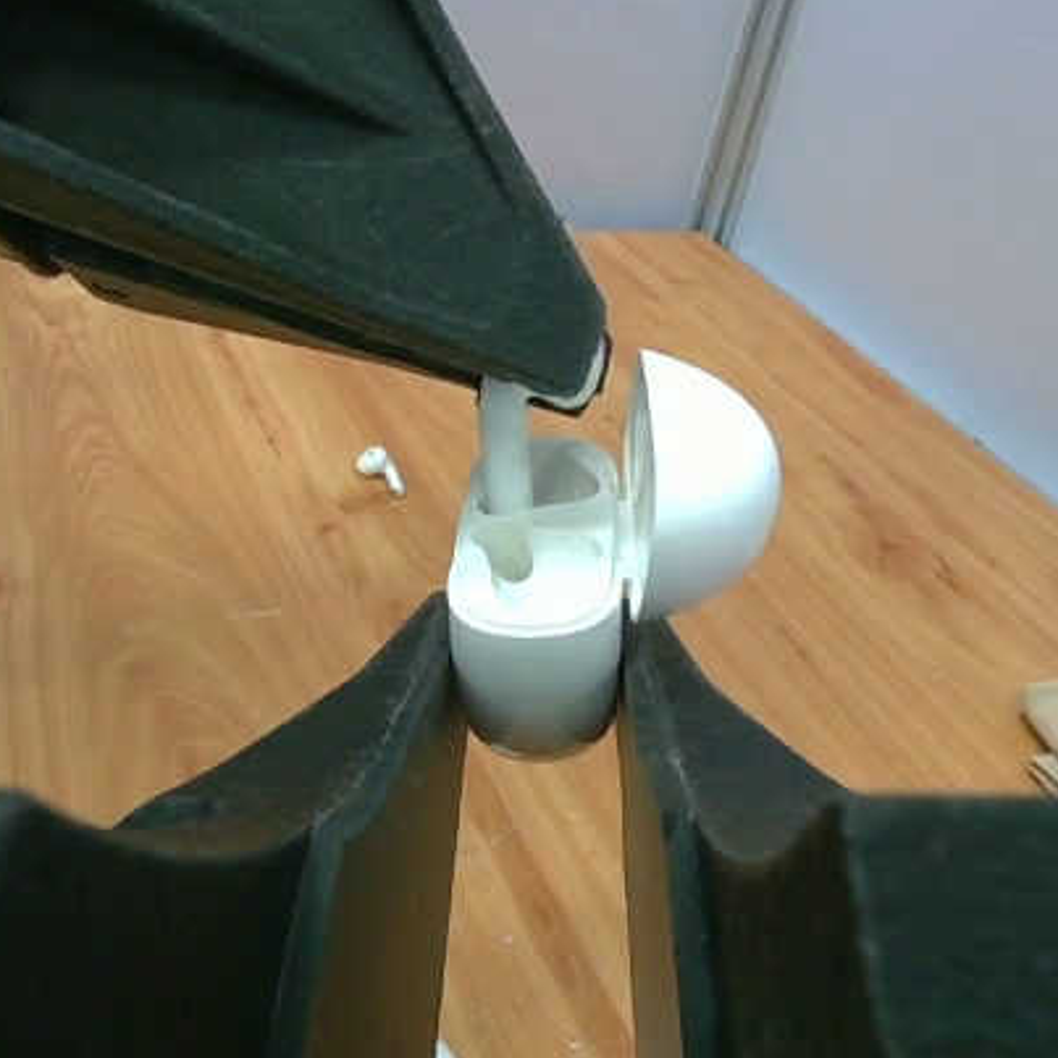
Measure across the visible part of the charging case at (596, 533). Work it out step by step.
Real span ≈ 4.8 cm
Opposite edges: (461, 689), (725, 387)
Span in the image = √((725 − 461)² + (689 − 387)²) = 401 px
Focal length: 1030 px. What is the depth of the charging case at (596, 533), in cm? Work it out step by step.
Distance = focal length × real span / span in the image = 1030 × 4.8 / 401 = 12.3 cm
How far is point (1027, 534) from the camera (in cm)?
61.7
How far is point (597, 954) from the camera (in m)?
0.334
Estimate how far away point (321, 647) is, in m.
0.419
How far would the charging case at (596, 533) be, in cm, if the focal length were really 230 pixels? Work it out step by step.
Distance = focal length × real span / span in the image = 230 × 4.8 / 401 = 2.8 cm
